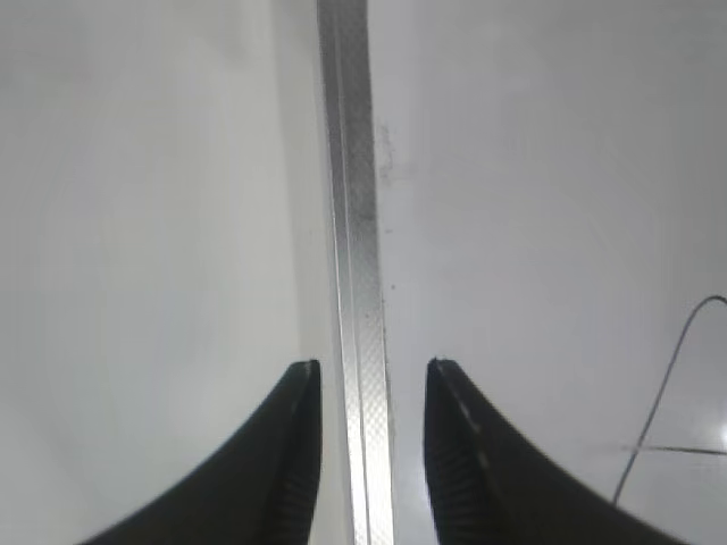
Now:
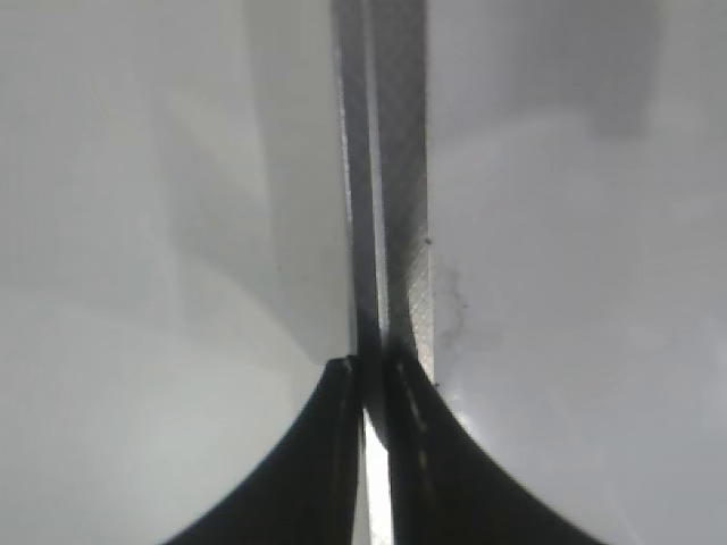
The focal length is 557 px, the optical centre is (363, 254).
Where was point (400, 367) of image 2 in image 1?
on the gripper
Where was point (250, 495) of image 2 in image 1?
on the gripper
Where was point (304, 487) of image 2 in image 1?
on the gripper
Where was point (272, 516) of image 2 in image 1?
on the gripper
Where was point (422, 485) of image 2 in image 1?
on the gripper
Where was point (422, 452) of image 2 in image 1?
on the gripper
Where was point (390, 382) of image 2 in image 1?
on the gripper
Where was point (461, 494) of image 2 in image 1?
on the gripper
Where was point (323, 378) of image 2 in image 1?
on the gripper
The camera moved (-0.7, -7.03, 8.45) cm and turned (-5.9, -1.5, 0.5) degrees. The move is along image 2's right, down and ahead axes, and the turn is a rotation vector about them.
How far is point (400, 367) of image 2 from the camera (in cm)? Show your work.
In image 1: it moves with the camera, so can't triangulate
Depth by eye ≈ 11.0 cm
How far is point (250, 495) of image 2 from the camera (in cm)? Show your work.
In image 1: it moves with the camera, so can't triangulate
Depth by eye ≈ 7.1 cm
